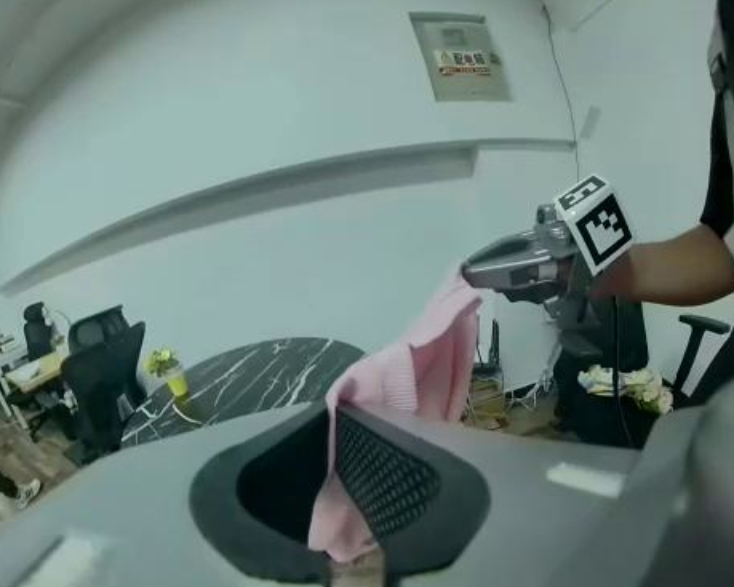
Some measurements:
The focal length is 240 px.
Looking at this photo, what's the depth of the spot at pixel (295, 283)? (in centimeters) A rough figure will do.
Approximately 123 cm.
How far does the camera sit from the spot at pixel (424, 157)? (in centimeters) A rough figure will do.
Estimated at 114 cm.
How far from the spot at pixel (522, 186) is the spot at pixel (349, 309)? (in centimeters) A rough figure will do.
Close to 111 cm.
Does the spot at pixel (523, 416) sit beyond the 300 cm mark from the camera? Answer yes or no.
No
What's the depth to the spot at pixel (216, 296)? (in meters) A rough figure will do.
1.22 m.
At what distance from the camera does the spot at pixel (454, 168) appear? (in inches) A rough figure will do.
46 in.
